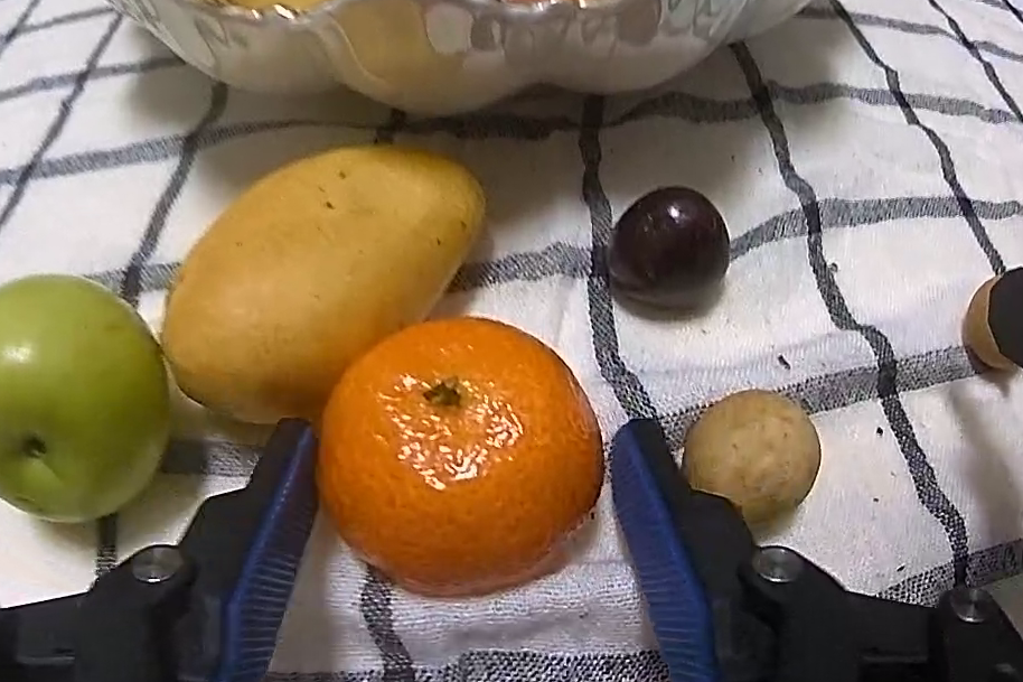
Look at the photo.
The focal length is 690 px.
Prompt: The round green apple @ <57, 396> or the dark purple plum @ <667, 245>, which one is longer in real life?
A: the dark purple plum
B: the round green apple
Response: B: the round green apple

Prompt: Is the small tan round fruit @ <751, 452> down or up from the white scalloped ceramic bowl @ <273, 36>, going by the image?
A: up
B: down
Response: B: down

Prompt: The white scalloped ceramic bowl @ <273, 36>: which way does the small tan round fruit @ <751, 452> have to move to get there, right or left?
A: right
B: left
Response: B: left

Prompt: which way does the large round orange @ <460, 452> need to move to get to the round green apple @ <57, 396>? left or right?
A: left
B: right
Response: A: left

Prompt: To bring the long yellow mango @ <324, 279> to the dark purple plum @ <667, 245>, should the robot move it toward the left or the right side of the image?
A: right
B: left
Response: A: right

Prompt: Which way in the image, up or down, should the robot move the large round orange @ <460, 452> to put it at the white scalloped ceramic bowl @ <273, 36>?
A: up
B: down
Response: A: up

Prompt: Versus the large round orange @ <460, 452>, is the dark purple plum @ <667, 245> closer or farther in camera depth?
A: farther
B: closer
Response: A: farther

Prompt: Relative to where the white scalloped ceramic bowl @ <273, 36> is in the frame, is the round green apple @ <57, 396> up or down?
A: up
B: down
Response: B: down

